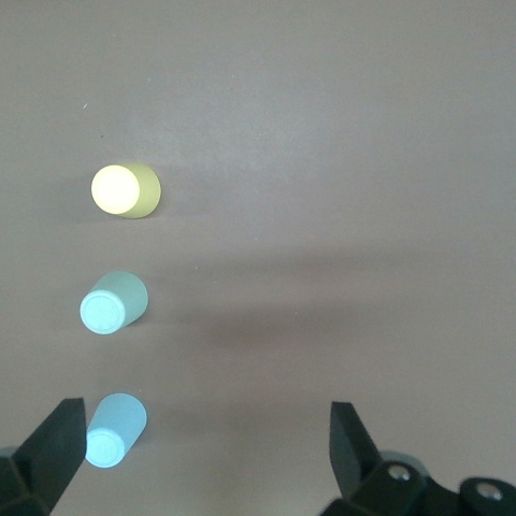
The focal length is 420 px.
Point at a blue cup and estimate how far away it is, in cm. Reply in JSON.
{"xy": [118, 424], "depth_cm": 54.6}
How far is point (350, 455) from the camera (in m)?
0.12
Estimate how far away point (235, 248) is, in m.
0.58
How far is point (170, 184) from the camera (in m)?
0.56
